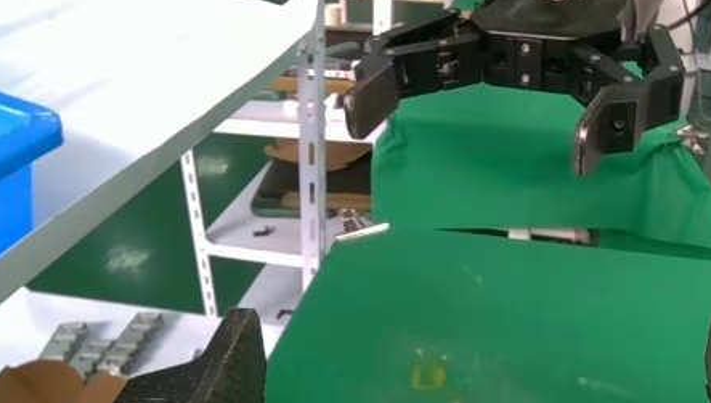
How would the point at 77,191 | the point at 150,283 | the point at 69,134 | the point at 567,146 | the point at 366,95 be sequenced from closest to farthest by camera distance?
the point at 366,95 < the point at 77,191 < the point at 69,134 < the point at 567,146 < the point at 150,283

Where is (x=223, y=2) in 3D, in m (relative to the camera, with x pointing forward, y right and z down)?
(0.742, -0.127, -0.196)

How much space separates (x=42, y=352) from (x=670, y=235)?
1.083 meters

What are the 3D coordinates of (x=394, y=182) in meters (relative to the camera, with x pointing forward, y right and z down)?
(1.397, 0.080, -0.036)

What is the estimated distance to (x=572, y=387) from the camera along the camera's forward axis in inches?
25.51

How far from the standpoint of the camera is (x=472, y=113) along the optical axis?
4.392 ft

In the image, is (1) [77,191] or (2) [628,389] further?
(2) [628,389]

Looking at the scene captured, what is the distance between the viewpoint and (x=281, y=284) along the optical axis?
204.8 cm

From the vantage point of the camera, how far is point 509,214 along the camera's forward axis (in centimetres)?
138.9

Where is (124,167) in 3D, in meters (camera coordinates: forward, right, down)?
(0.434, -0.134, -0.018)

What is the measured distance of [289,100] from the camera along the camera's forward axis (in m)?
1.652

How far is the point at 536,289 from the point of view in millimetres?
797

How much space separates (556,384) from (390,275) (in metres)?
0.250

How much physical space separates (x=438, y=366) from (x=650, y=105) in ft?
1.472

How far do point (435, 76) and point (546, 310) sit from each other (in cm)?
48.0

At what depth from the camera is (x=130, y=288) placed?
6.723ft

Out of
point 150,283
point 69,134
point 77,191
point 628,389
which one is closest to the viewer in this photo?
point 77,191

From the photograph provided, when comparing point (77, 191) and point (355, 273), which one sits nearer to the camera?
point (77, 191)

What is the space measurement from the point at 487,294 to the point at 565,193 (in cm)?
63.9

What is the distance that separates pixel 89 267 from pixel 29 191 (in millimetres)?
1908

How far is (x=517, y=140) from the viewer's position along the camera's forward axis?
4.342ft

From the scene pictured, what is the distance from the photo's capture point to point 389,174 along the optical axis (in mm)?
1394
